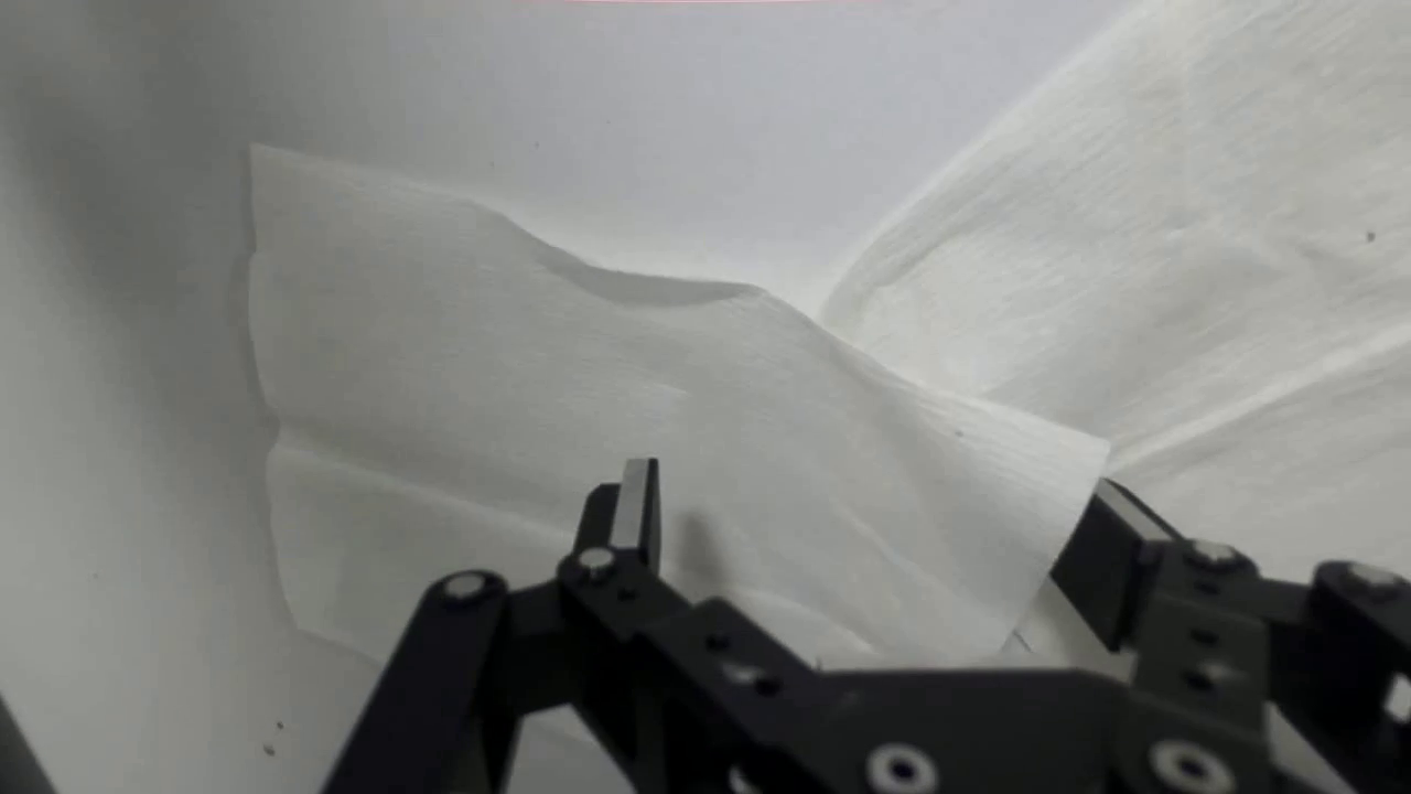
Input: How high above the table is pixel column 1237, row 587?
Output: 4.7 centimeters
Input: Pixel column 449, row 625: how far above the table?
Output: 8.5 centimeters
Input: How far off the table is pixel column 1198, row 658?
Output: 7.5 centimeters
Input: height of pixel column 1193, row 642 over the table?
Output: 7.2 centimeters
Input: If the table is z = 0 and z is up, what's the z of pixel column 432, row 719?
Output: 10.2 centimeters
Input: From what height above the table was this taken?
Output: 15.4 centimeters
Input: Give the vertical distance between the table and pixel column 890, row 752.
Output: 9.9 centimeters
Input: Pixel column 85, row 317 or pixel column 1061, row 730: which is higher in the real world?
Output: pixel column 1061, row 730
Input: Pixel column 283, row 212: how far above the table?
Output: 0.0 centimeters
